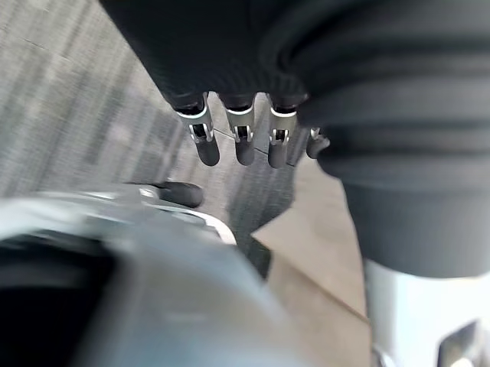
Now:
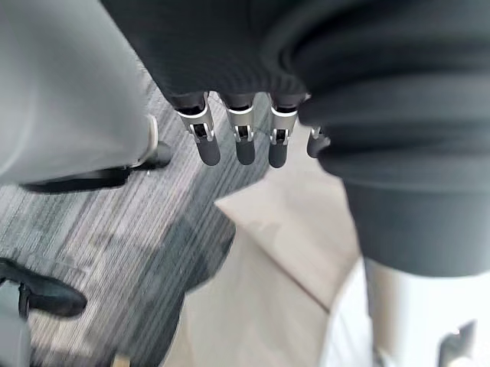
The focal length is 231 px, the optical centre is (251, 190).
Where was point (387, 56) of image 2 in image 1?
on the gripper
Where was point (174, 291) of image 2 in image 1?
hidden
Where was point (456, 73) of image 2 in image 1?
on the gripper
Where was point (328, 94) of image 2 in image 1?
on the gripper
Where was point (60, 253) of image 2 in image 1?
hidden
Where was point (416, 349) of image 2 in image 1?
on the gripper
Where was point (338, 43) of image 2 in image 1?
on the gripper
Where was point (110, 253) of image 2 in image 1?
hidden
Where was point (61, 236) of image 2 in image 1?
hidden
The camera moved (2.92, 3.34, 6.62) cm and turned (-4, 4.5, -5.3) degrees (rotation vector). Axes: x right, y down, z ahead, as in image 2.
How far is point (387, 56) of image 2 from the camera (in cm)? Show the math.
In image 1: it moves with the camera, so can't triangulate
Depth ≈ 4.2 cm
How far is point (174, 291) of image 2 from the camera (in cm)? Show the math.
In image 1: hidden, so can't triangulate
Depth ≈ 57.6 cm
